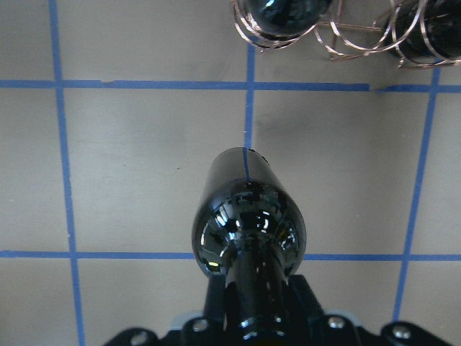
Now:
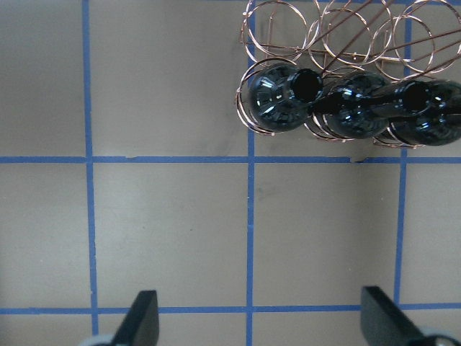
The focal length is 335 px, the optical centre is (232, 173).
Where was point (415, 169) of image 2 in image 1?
[446, 99]
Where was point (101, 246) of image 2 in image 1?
[78, 185]
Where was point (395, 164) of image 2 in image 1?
[423, 94]
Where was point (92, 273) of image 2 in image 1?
[69, 215]
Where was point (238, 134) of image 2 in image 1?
[235, 54]
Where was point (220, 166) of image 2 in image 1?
[212, 94]
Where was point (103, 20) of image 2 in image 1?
out of view
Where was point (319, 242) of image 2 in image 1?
[326, 185]
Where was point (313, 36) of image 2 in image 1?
out of view
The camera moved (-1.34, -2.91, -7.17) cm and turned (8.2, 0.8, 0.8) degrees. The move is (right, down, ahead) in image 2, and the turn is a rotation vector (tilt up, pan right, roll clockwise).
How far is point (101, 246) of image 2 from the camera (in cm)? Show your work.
Match in image 1: (78, 185)
Lens distortion: small
Without the rotation = (78, 185) rotated by (-8.2, -0.8, -0.8) degrees = (70, 236)
Shift in x = 70 - 101 = -31 px
Pixels from centre = 70 - 232 = -162 px
Depth = (focal length · move right - pixels from centre · move ahead) / shift = (335 · (-1.34) - (-162) · (-7.17)) / (-31) = (-448.9 - 1161.54) / (-31) = -1610.44 / (-31) = 51.9 cm
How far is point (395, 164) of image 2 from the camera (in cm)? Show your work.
Match in image 1: (423, 94)
Lens distortion: small
Without the rotation = (423, 94) rotated by (-8.2, -0.8, -0.8) degrees = (412, 141)
Shift in y = 141 - 164 = -23 px
Pixels from centre = 141 - 173 = -32 px
Depth = (focal length · move down - pixels from centre · move ahead) / shift = (335 · (-2.91) - (-32) · (-7.17)) / (-23) = (-974.85 - 229.44) / (-23) = -1204.29 / (-23) = 52.4 cm
